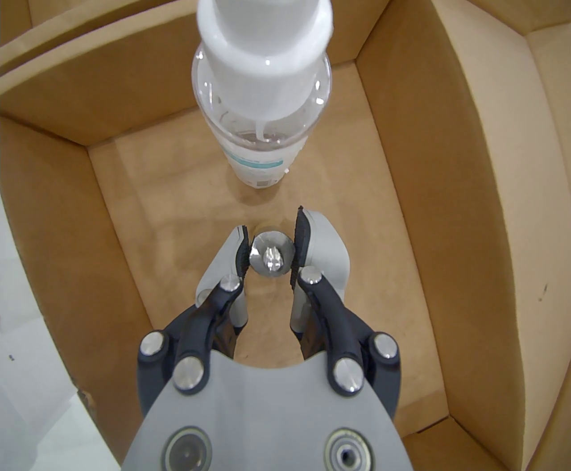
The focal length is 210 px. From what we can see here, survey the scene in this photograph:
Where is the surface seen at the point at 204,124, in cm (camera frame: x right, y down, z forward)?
(-5.2, -7.2, 14.7)

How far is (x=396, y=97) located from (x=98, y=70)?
0.163 meters

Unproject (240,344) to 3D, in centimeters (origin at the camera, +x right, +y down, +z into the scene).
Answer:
(-2.9, 8.7, 15.7)

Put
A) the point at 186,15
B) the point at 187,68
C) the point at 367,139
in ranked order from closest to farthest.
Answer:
the point at 186,15 → the point at 187,68 → the point at 367,139

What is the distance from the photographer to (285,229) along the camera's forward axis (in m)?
0.156

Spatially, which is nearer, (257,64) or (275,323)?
(257,64)

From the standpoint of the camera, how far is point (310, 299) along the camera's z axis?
84 millimetres

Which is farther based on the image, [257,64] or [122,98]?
[122,98]

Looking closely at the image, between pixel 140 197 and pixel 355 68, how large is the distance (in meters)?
0.181

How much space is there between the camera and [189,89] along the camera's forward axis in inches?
4.97

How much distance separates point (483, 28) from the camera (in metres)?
0.110

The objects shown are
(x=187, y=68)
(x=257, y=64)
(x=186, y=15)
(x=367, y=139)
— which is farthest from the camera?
(x=367, y=139)

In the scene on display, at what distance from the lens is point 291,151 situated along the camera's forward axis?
0.251 feet

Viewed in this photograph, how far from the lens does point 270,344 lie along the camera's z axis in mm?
159

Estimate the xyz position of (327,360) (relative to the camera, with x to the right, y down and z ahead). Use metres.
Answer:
(0.014, 0.039, 0.061)

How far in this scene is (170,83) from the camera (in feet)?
0.381

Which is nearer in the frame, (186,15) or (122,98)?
(186,15)

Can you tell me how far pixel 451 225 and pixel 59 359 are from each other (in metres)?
0.215

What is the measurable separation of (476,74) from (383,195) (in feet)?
0.278

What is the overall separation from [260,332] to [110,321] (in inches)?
3.74

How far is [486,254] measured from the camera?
11.0 cm

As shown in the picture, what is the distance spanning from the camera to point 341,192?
157 millimetres

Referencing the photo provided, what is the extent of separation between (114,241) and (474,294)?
238 mm
